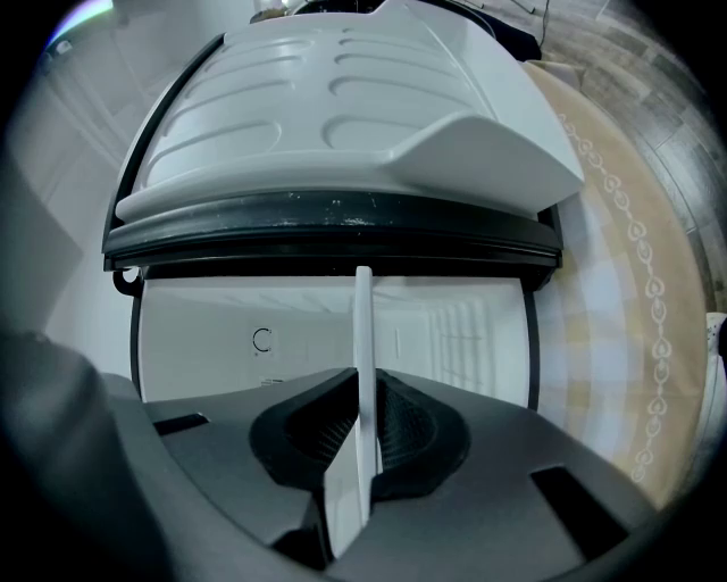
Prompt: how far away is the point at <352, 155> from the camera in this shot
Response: ~0.077 m.

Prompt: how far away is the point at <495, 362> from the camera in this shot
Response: ~0.177 m.

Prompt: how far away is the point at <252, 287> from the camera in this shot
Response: ~0.129 m.

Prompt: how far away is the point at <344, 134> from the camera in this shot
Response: ~0.096 m.

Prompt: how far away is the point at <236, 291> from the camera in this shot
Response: ~0.131 m.

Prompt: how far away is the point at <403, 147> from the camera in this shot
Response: ~0.069 m.

